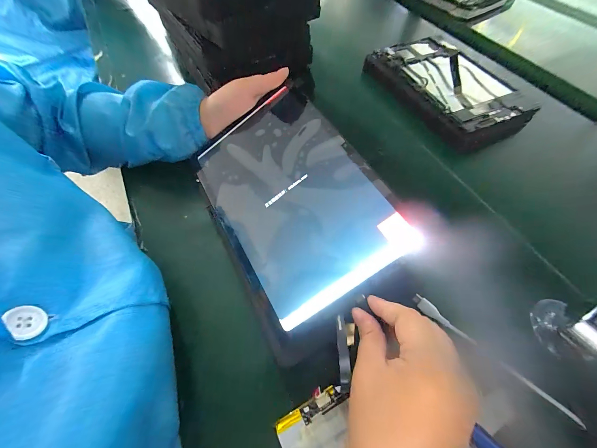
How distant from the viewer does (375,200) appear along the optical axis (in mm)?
222

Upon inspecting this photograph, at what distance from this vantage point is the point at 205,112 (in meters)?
0.29

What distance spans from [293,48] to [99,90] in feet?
0.84

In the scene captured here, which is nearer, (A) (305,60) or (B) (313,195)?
(B) (313,195)

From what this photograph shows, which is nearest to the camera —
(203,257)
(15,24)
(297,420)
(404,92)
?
(297,420)

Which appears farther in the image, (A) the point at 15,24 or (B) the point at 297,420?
(A) the point at 15,24

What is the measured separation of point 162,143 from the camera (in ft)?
0.96

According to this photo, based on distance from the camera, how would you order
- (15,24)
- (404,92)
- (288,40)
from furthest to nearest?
1. (15,24)
2. (404,92)
3. (288,40)

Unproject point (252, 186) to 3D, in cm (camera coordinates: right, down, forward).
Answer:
(-4.9, -4.0, 26.5)

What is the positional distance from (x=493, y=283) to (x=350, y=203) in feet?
0.78

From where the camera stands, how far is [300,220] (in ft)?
0.79

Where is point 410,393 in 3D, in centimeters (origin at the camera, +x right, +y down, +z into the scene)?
(5.9, 8.9, 13.3)

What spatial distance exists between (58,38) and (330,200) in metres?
0.87

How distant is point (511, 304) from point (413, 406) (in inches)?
10.29

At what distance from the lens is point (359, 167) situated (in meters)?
0.23

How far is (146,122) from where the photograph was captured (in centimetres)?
28.1

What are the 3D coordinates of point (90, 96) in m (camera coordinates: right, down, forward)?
(-0.245, -0.151, 0.299)

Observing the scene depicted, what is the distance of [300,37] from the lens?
1.150ft

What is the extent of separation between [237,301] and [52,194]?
0.17 metres

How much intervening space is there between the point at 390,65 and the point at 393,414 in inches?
19.46

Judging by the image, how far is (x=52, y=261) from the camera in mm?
166

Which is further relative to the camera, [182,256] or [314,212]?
[182,256]

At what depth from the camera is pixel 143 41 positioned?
627 millimetres
